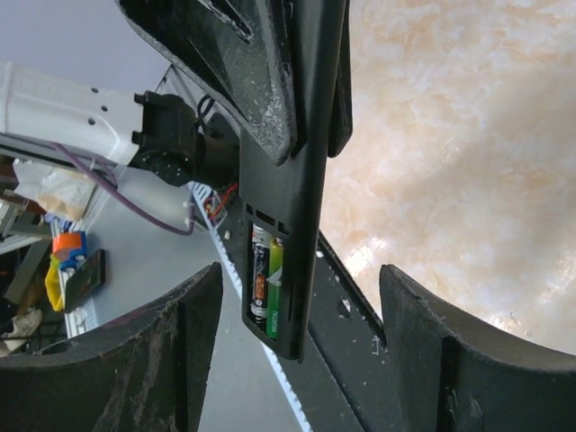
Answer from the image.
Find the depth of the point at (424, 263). Its depth is about 0.34 m.
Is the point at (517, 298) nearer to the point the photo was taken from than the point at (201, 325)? No.
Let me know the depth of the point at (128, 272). Roughly 0.69 m.
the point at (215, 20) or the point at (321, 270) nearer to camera I'd say the point at (215, 20).
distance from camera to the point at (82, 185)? Roughly 0.85 m.
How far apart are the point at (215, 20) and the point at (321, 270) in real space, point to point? 0.32 m
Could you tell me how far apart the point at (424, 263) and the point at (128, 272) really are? Just about 0.54 m.
